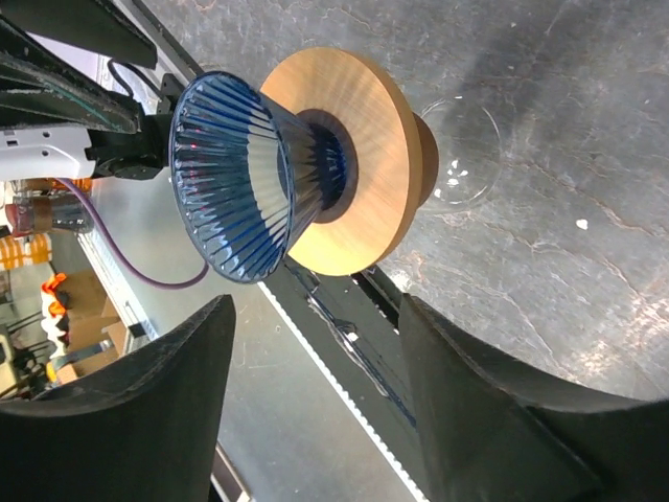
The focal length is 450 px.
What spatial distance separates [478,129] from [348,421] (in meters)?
0.340

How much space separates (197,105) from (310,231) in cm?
9.0

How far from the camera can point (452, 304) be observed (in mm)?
376

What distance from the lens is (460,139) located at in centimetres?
33.7

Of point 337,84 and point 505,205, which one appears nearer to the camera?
point 337,84

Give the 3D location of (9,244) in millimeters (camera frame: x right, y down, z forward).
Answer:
(-3126, -65, 4216)

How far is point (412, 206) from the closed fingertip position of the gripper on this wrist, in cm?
8.6

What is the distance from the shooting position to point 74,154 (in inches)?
16.95

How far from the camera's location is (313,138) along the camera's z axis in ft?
0.679

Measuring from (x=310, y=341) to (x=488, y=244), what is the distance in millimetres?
247

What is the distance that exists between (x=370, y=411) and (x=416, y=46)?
1.137ft

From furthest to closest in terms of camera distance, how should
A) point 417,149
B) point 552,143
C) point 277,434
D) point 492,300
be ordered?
point 277,434, point 492,300, point 552,143, point 417,149

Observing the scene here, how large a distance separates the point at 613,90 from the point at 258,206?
21.7 centimetres

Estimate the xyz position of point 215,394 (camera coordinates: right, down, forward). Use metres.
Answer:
(-0.032, 0.039, 0.120)

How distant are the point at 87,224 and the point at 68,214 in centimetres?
4.4

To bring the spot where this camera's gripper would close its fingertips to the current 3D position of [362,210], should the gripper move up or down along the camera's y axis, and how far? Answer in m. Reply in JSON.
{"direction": "up", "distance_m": 0.038}

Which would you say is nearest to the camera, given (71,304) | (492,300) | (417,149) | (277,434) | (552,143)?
(417,149)

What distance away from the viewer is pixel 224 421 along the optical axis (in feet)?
2.356

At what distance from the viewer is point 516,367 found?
8.8 centimetres

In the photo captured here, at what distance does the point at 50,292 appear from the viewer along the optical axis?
2.758 meters

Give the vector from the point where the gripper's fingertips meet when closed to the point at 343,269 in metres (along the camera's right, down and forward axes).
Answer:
(0.011, -0.008, 0.096)

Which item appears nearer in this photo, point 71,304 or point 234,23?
point 234,23

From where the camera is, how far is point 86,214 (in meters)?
0.919

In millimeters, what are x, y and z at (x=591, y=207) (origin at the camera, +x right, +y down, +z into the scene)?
(163, -28, 288)

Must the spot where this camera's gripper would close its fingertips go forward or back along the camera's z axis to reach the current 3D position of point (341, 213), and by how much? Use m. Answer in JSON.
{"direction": "forward", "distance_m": 0.088}

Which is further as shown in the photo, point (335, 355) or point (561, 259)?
point (335, 355)

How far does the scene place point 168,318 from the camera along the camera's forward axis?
2.556 feet
